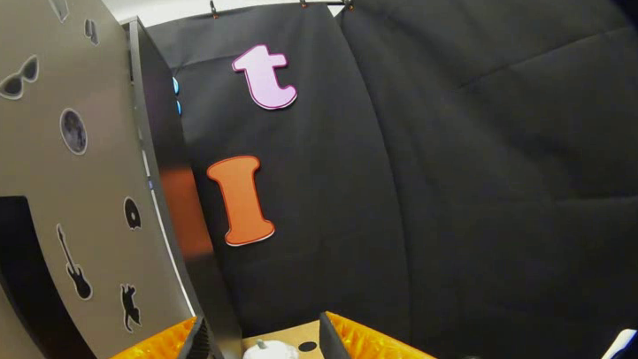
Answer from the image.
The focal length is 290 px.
What depth does the camera see the point at column 361, row 51 at? 0.73 m
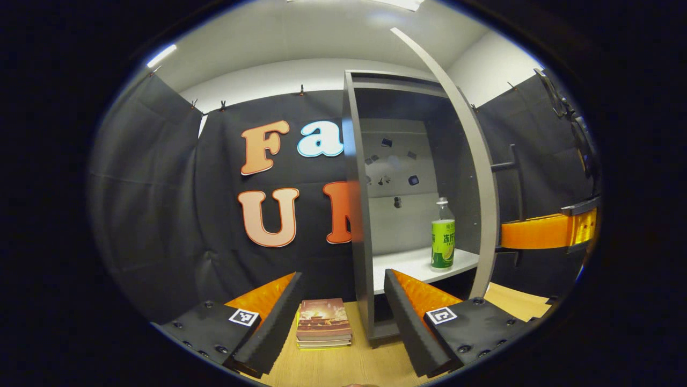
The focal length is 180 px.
What depth does the camera see the point at column 368, row 317 at? 0.31 m
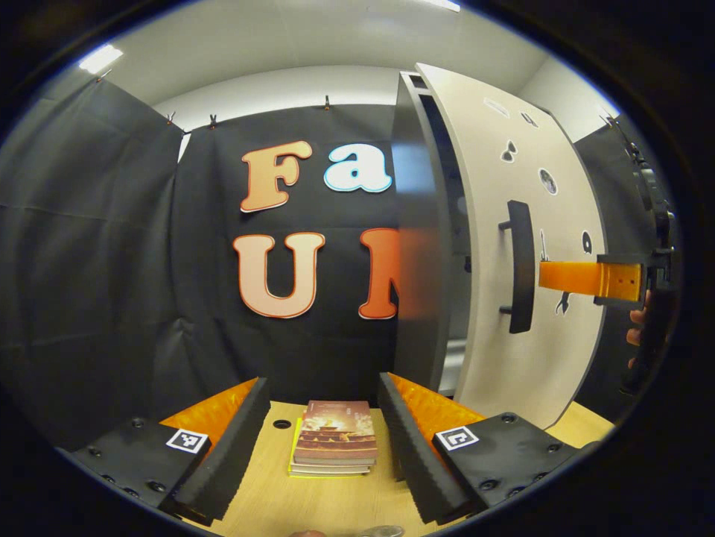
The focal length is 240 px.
What depth does the camera see the point at column 345, row 438 at? 0.40 m
